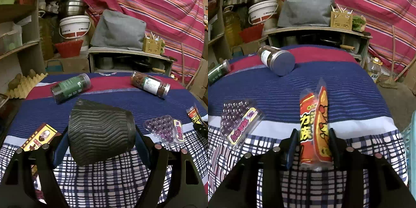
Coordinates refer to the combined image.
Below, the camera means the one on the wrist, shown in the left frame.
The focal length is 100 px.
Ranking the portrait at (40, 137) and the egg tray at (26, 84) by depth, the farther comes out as the egg tray.
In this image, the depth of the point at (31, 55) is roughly 53.0 centimeters.
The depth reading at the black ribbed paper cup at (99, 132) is 9.4 centimeters.
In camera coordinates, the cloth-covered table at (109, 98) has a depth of 30.5 centimeters.
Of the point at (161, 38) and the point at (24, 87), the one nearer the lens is the point at (24, 87).
